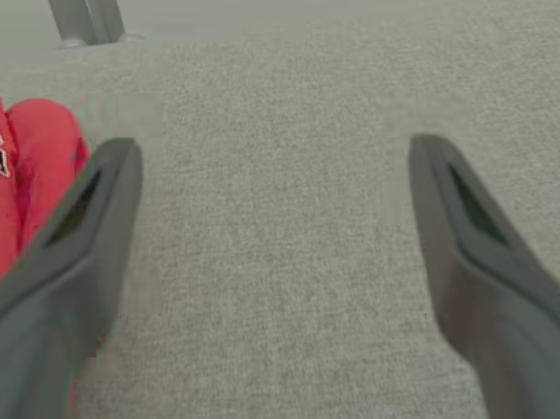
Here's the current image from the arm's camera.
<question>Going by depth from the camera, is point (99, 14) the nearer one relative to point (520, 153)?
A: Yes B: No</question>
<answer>B</answer>
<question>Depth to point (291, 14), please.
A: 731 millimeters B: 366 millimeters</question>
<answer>A</answer>
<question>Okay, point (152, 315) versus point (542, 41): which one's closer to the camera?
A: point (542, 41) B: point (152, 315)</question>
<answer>B</answer>
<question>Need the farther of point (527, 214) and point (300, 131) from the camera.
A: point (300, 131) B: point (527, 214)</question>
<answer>A</answer>
